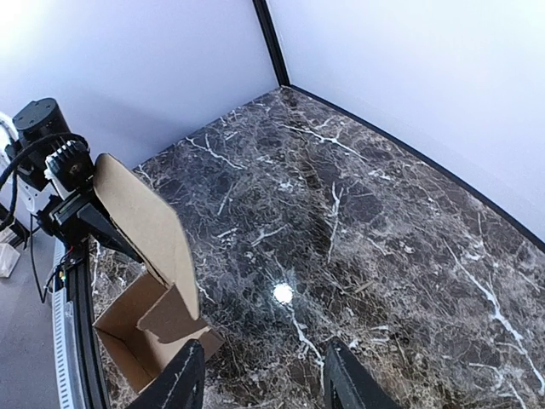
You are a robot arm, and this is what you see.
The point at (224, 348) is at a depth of 0.382 m.
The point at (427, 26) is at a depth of 0.356 m.
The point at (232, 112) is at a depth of 0.844 m.
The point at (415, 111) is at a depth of 0.497 m.
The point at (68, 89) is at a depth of 0.614 m.
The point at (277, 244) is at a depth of 0.481 m.
